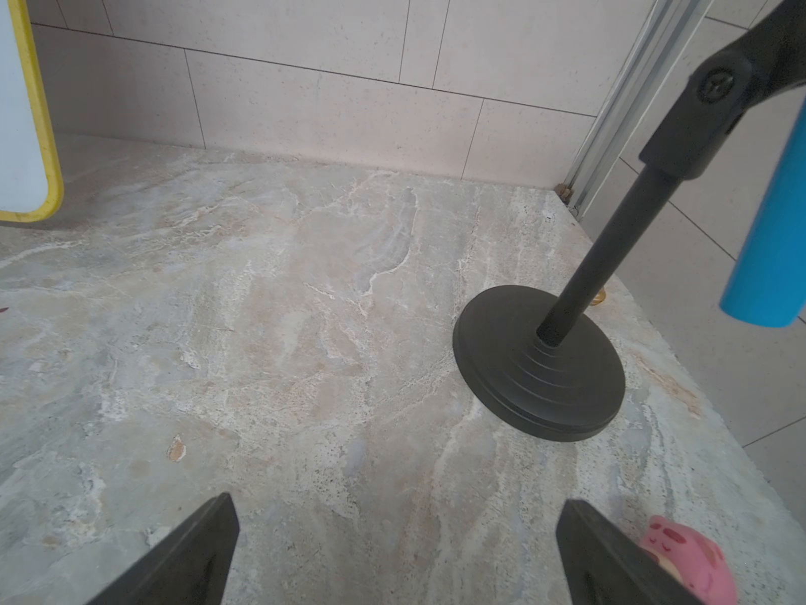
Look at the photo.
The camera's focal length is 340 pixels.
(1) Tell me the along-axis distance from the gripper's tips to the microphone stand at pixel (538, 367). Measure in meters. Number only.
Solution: 0.122
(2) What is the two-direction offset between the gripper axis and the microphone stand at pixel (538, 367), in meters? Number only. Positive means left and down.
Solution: [-0.091, 0.035]
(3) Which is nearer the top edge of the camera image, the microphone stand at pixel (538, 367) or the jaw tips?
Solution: the microphone stand at pixel (538, 367)
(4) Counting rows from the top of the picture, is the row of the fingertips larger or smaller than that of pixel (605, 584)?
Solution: smaller
